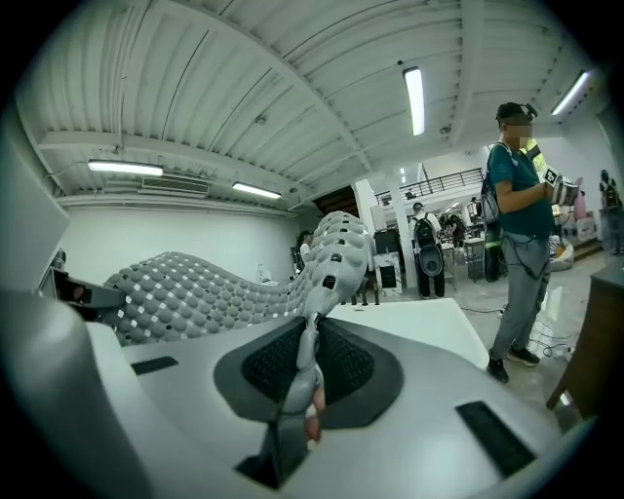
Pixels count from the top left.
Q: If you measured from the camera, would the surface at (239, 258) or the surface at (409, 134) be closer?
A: The surface at (409, 134).
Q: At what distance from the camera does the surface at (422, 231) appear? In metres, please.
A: About 2.00 metres.
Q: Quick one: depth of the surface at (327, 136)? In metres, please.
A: About 2.07 metres.
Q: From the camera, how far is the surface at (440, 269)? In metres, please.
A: About 1.82 metres.
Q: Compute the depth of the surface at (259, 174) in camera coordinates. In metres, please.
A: About 2.59 metres.
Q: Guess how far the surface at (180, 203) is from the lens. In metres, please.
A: About 2.29 metres.
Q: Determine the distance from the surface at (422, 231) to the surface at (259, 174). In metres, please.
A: About 3.05 metres.
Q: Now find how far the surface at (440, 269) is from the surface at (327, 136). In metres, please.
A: About 2.77 metres.
